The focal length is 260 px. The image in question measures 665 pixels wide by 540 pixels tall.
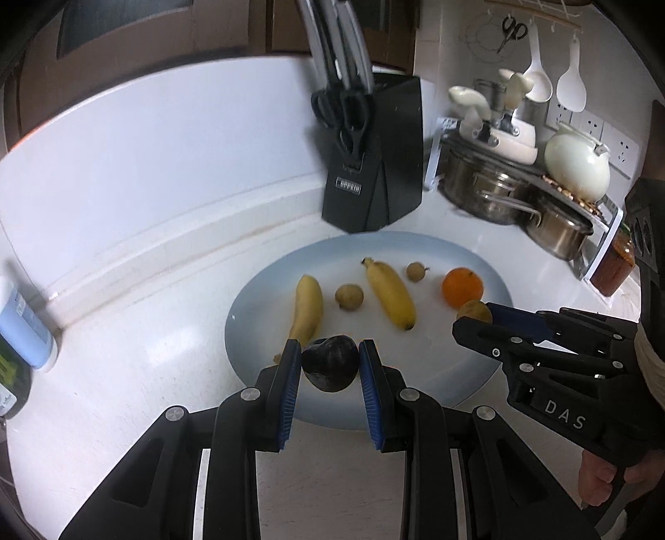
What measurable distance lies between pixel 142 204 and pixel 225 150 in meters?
0.122

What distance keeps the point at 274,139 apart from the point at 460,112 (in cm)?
51.8

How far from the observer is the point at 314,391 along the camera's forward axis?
186 millimetres

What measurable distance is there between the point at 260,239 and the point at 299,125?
0.172 meters

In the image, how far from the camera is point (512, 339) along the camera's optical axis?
10.6 centimetres

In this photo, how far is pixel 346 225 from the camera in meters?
0.358

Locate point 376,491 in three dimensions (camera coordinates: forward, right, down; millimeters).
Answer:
(134, 33, 148)

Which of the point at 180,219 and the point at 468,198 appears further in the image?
the point at 468,198

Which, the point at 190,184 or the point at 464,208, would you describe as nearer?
the point at 190,184

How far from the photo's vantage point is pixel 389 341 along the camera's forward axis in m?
0.226

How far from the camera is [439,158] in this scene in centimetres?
44.6

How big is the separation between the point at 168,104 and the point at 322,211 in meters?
0.268

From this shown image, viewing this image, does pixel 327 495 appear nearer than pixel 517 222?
Yes

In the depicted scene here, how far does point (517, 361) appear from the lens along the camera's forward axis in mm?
92

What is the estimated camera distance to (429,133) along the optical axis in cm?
47.5

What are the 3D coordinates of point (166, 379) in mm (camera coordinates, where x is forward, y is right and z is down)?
(189, -152, 91)

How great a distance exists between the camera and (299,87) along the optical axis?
266 mm

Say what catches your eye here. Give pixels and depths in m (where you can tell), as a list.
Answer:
- yellow fruit [474,310]: 0.148 m
- orange [462,288]: 0.239 m
- white kettle [578,160]
- black knife block [370,166]: 0.290 m
- pale blue oval plate [437,362]: 0.209 m
